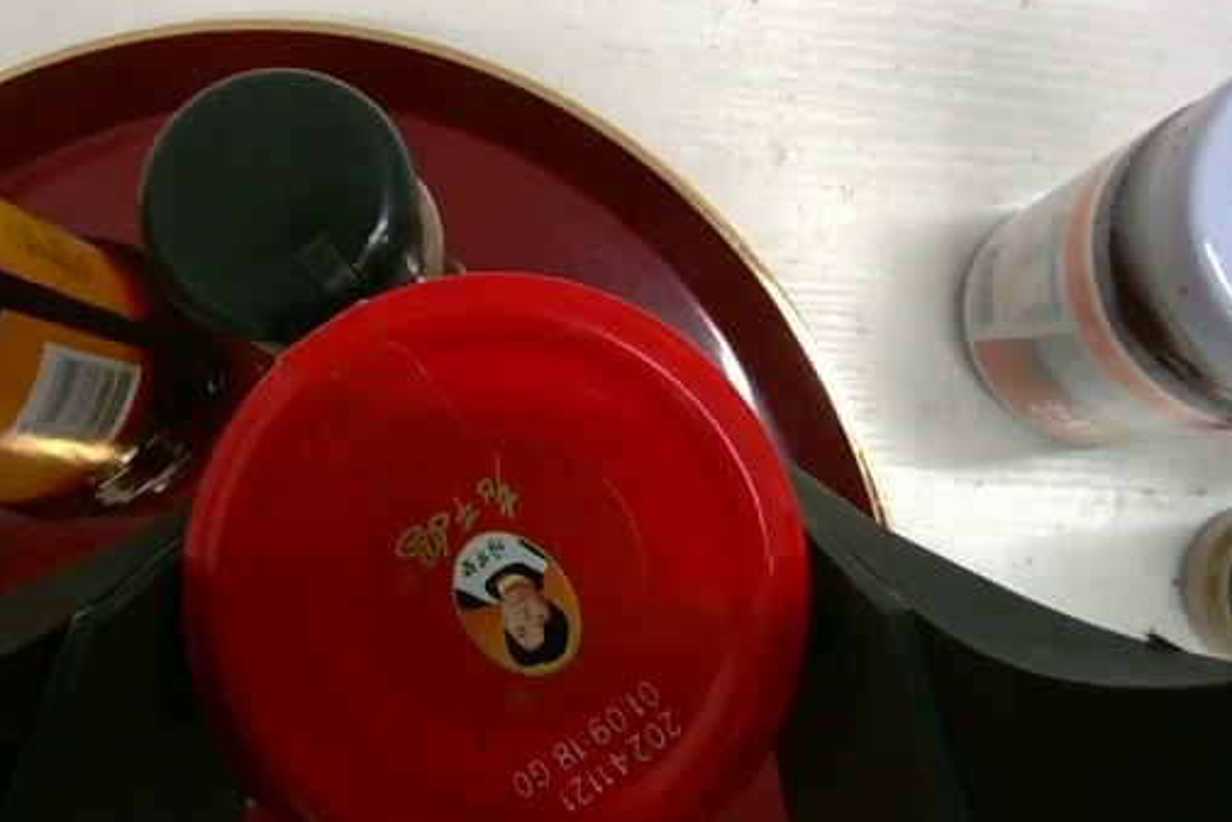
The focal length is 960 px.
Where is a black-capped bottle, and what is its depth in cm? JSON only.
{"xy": [284, 201], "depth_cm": 13.6}
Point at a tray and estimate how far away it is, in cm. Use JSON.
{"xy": [740, 318], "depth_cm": 22.8}
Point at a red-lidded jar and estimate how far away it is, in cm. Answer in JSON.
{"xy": [496, 584], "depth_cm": 9.6}
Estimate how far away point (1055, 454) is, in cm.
23.4
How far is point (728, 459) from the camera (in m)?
0.096
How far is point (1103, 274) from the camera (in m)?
0.171
